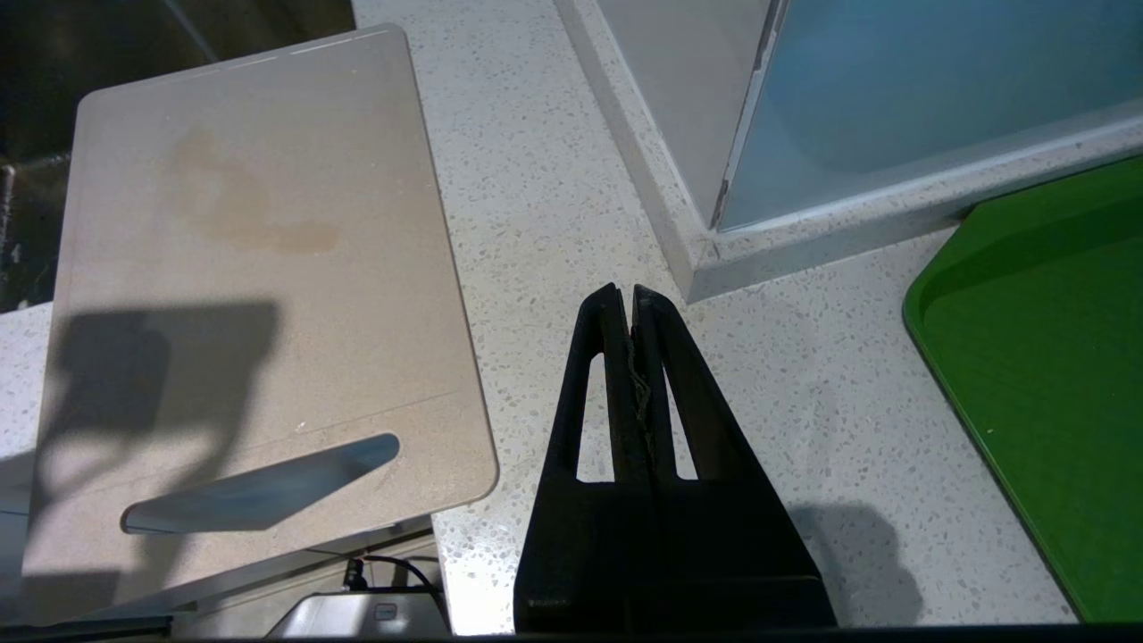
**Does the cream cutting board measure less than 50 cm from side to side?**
yes

